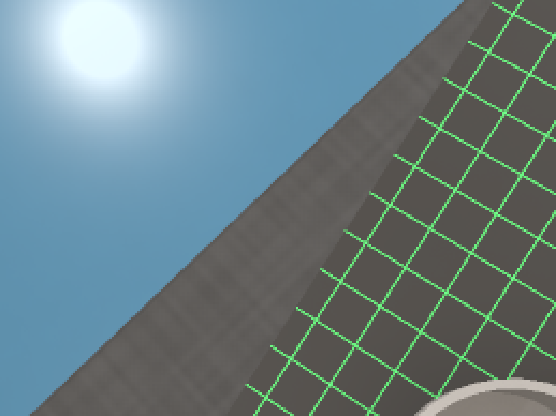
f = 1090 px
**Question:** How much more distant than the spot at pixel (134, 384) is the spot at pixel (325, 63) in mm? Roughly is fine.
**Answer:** 967 mm

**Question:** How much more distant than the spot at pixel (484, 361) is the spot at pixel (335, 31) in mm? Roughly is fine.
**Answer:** 987 mm

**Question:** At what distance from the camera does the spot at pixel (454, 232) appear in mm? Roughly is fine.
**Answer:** 428 mm

